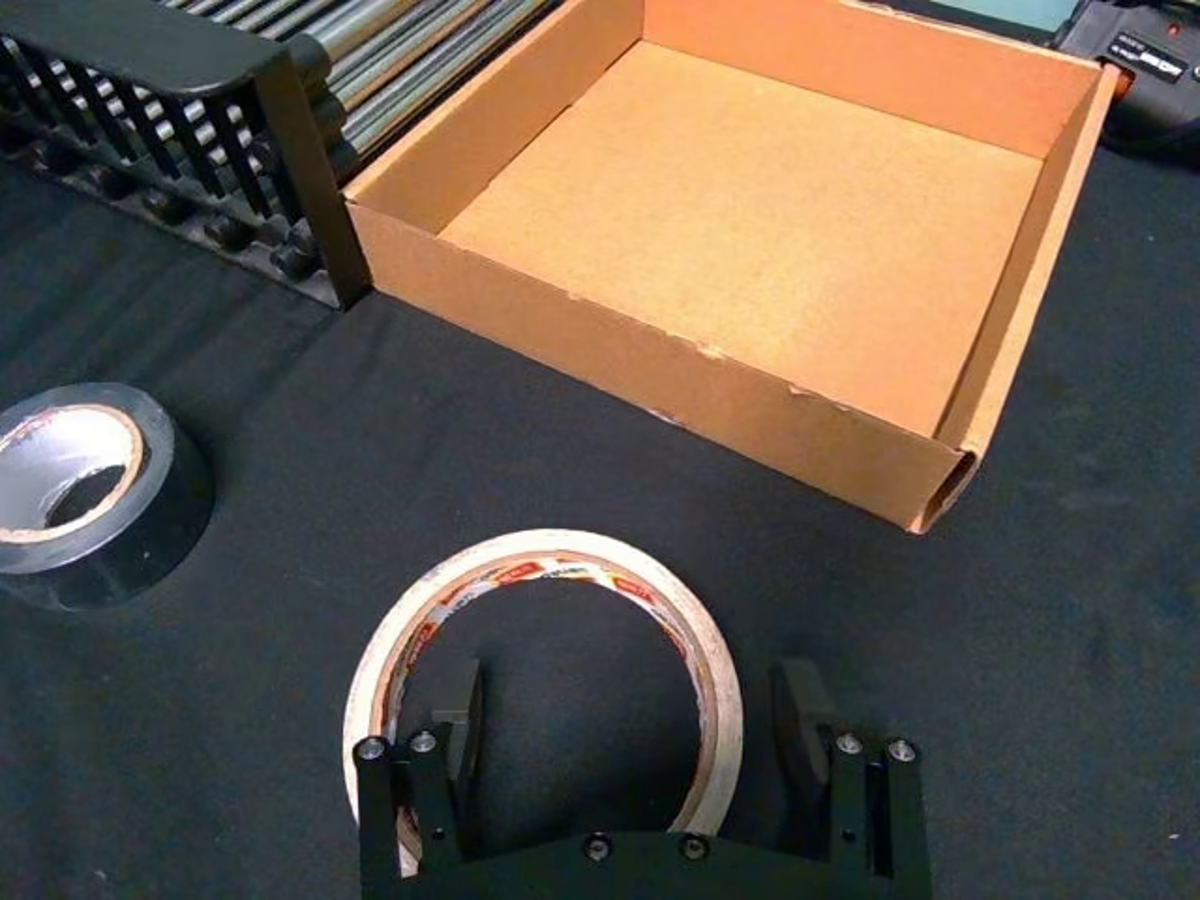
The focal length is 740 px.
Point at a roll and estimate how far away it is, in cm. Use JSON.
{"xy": [85, 520], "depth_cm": 18.4}
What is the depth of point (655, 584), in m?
0.193
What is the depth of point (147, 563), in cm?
19.4
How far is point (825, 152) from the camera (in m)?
0.302
